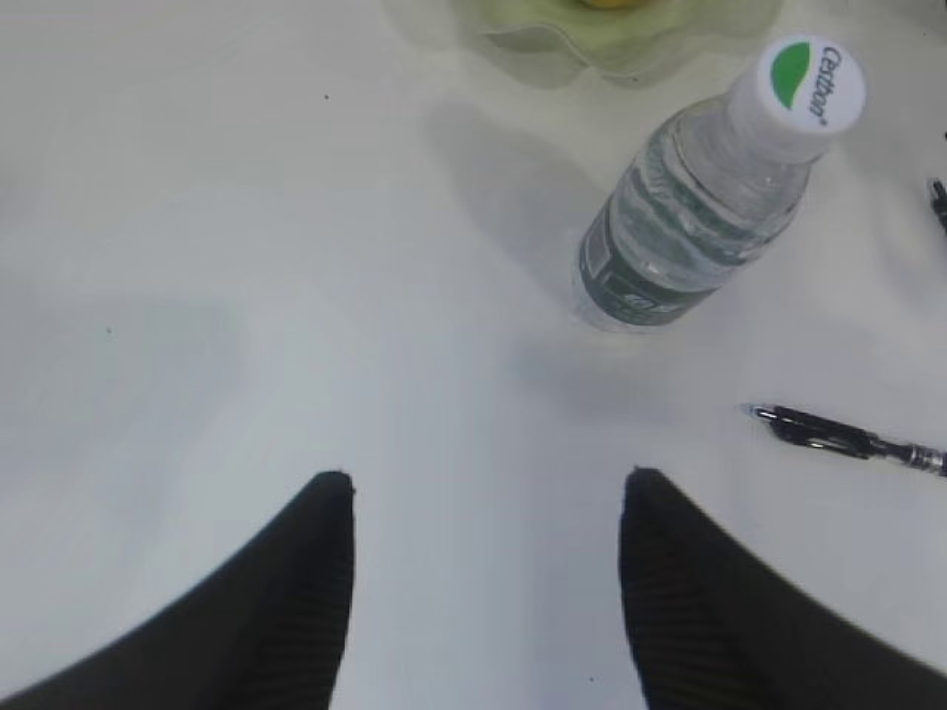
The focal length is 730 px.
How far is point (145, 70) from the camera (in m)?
0.36
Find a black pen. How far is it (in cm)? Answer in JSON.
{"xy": [796, 428], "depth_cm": 34.8}
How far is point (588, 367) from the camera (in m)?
0.35
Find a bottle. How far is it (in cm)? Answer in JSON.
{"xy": [712, 188], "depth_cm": 23.0}
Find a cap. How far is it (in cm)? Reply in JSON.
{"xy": [801, 96], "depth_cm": 19.3}
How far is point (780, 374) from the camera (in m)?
0.36
